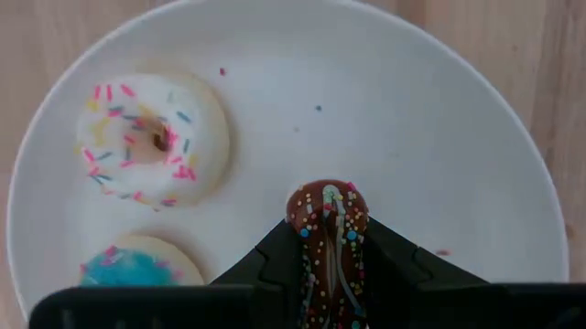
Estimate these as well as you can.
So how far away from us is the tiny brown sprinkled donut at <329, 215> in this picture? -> It's 3.2 inches away.
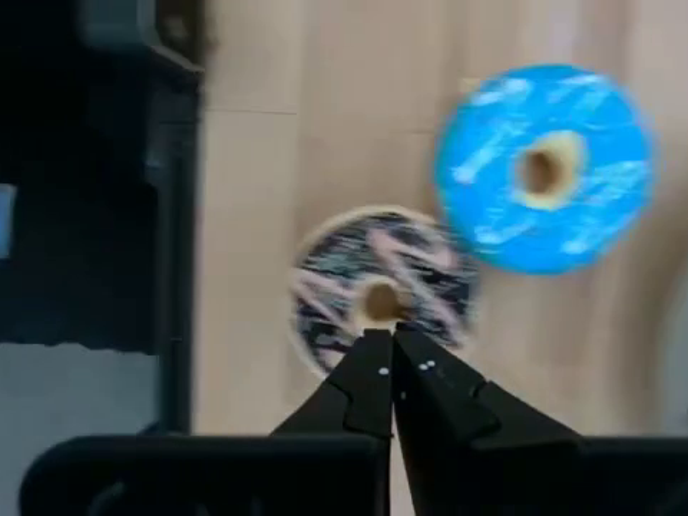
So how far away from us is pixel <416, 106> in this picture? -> It's 7.7 inches away.
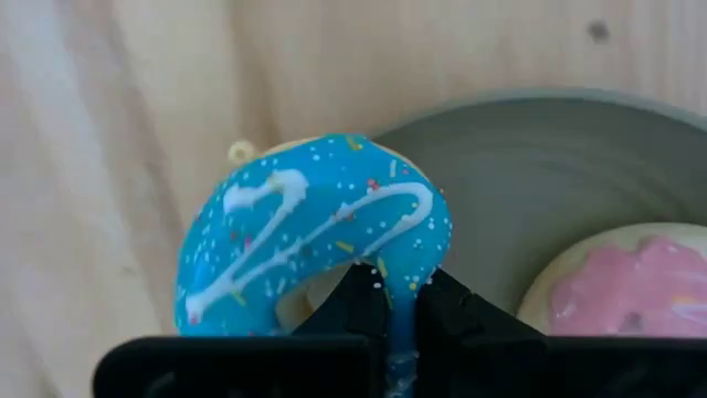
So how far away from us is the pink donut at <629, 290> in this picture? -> It's 3.8 inches away.
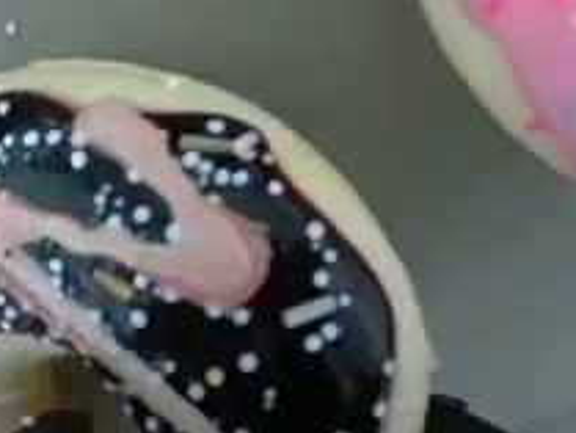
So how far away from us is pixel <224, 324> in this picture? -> It's 3.3 inches away.
